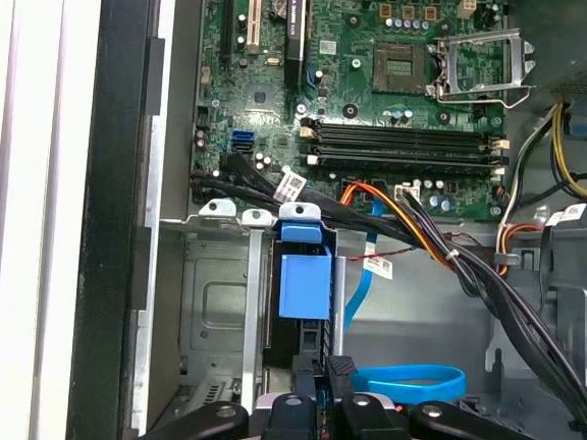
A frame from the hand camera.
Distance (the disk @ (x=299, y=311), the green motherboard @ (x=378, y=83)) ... 22 cm
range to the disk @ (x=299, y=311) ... 17 cm
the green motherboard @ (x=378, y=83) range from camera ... 32 cm
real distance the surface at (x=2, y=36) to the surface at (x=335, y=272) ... 35 cm
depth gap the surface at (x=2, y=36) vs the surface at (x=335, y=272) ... 15 cm
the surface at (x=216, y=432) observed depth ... 10 cm
